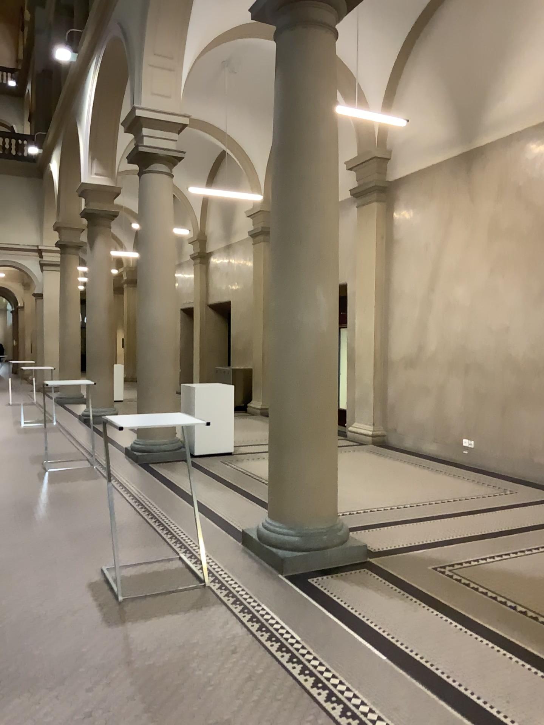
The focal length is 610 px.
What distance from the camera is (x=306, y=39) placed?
174 inches

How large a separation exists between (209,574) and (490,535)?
7.60 ft

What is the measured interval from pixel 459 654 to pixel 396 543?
5.36ft

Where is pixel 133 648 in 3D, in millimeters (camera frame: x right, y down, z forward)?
(-725, 1548, 3189)

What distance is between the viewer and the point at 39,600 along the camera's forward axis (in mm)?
3756

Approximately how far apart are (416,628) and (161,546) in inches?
83.1

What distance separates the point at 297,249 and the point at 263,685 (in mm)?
2821

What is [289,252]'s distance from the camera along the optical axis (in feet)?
14.6

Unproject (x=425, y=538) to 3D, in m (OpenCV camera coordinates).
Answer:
(1.24, 1.48, 4.88)

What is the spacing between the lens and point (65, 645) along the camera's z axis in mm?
3213

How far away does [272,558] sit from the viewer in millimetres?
4320

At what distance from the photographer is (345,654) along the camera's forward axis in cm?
314

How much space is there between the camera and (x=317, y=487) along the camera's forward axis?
445 cm

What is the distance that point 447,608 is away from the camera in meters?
3.70

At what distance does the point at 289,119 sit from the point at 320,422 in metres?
2.24

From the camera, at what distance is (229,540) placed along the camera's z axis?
4.82 m

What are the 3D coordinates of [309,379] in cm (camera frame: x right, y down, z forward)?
(28, 18, 442)
